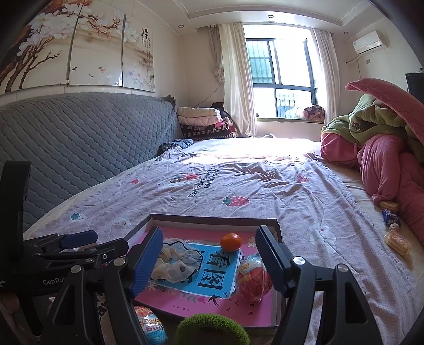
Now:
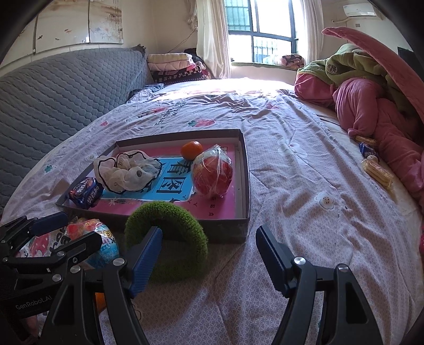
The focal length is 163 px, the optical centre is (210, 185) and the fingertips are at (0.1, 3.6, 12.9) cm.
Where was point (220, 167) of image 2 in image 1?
[264, 280]
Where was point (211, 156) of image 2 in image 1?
[256, 268]
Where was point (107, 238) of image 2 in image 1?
[158, 326]
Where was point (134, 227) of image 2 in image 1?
[188, 333]
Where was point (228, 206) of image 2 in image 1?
[265, 305]
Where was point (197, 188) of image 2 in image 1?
[239, 290]
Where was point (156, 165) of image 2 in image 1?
[196, 256]
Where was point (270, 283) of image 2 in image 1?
out of view
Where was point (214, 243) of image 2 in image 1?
[251, 337]
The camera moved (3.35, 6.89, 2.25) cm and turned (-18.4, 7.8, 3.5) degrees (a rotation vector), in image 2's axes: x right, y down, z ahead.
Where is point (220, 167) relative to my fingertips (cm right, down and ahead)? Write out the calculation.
Match in image 1: (264, 280)
Lens distortion: too large to triangulate
Estimated depth ≈ 16.9 cm
Right of the camera = (x − centre x) × depth / focal length = (220 − 210) × 16.9 / 163 = 1.0 cm
Down from the camera = (y − centre y) × depth / focal length = (167 − 185) × 16.9 / 163 = -1.9 cm
Offset = (right, down, depth) − fingertips = (1.0, -1.9, 16.9) − (0.1, 3.6, 12.9) = (0.9, -5.5, 4.0) cm
Between the fingers? no
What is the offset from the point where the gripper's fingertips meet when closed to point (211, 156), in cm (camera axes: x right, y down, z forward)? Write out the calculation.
Match in image 1: (256, 268)
Lens distortion: too large to triangulate
Estimated depth ≈ 18.2 cm
Right of the camera = (x − centre x) × depth / focal length = (211 − 210) × 18.2 / 163 = 0.1 cm
Down from the camera = (y − centre y) × depth / focal length = (156 − 185) × 18.2 / 163 = -3.2 cm
Offset = (right, down, depth) − fingertips = (0.1, -3.2, 18.2) − (0.1, 3.6, 12.9) = (0.0, -6.8, 5.3) cm
Between the fingers? no
